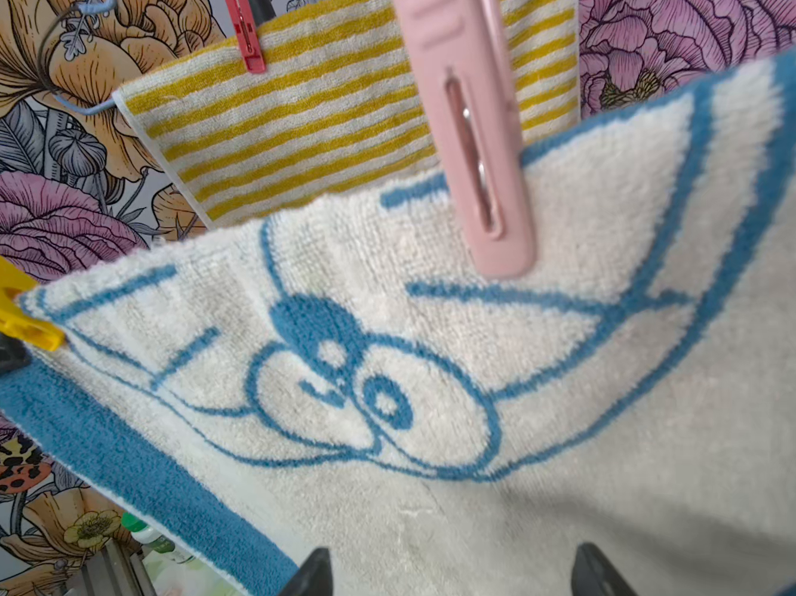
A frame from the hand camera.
the pink clothespin located at [463, 115] offset from fingertips - Right 0.1cm, up 8.8cm, forward 1.6cm
